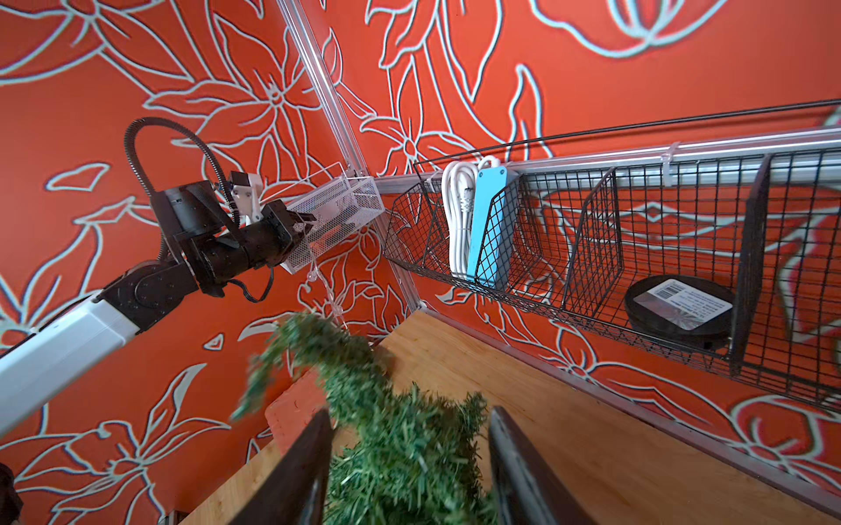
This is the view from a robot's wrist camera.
To line the gripper up with the blue power strip located at (x=495, y=177), it needs to move 0.110 meters right.
Along the tool axis, the blue power strip located at (x=495, y=177) sits beyond the tool tip by 0.341 meters.
